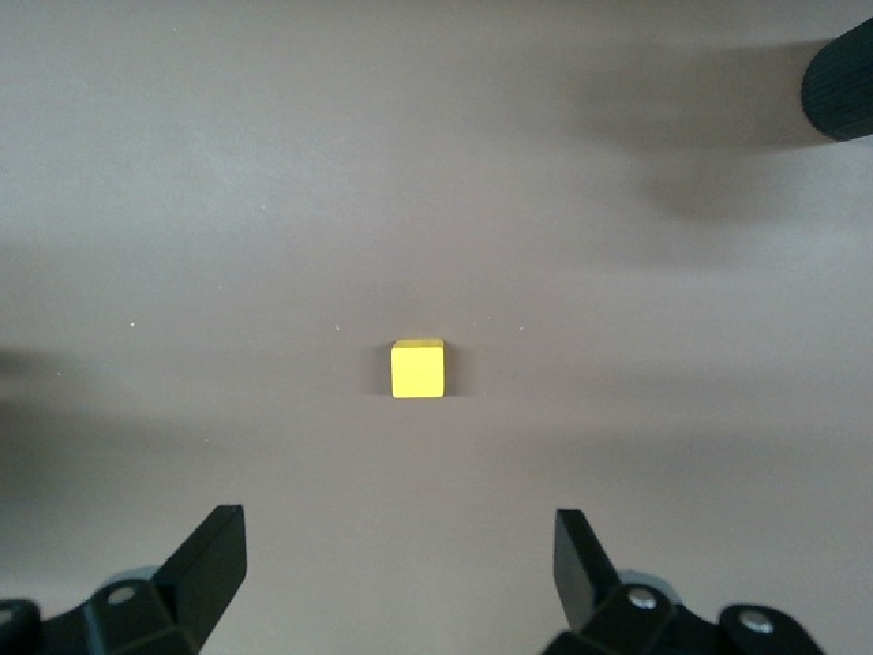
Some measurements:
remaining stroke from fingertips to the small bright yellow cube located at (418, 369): 14in
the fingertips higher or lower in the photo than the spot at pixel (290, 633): higher
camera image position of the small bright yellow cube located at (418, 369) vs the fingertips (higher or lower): higher
